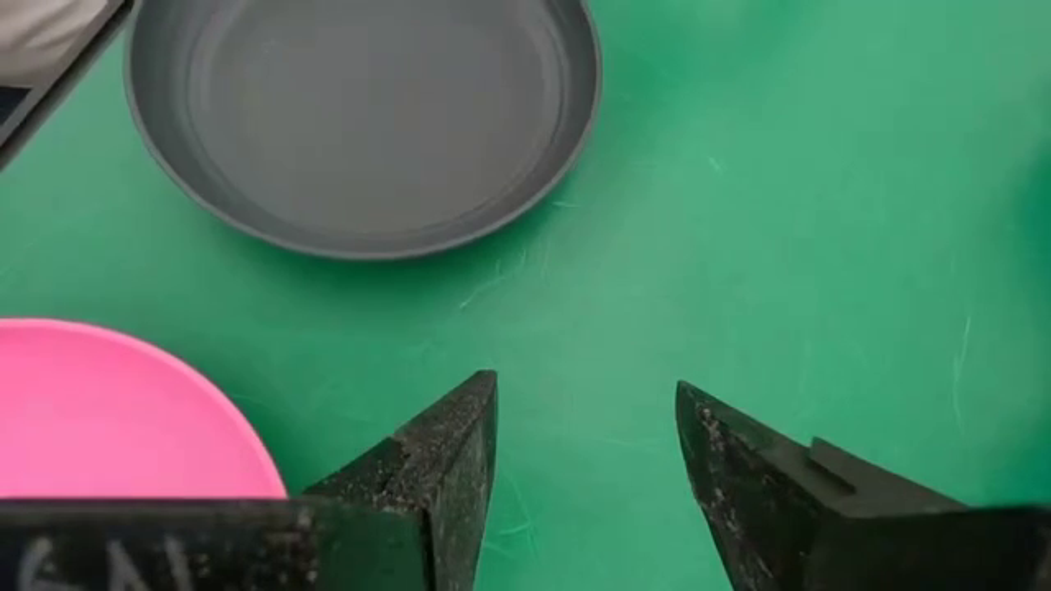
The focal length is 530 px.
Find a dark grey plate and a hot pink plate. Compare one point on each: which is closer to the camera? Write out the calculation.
Dark grey plate: pixel (362, 114), depth ≈ 23.3 cm
Hot pink plate: pixel (115, 409), depth ≈ 18.3 cm
Comparison: 18.3 < 23.3
Closer to the camera: hot pink plate
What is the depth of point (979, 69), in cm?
28.6
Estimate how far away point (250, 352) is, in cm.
20.2
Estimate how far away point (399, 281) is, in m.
0.217
